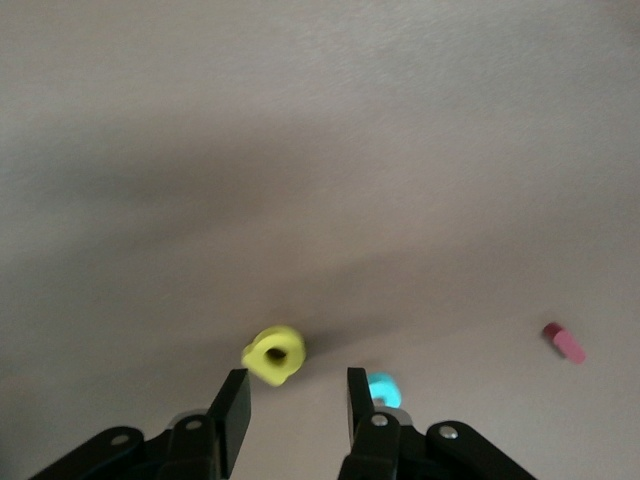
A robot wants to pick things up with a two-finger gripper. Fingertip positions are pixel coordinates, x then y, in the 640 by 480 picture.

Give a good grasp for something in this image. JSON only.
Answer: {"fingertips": [[541, 360], [585, 323]]}

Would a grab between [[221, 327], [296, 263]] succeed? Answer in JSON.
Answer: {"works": false, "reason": "misses"}

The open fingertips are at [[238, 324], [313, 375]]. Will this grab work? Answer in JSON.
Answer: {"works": true}

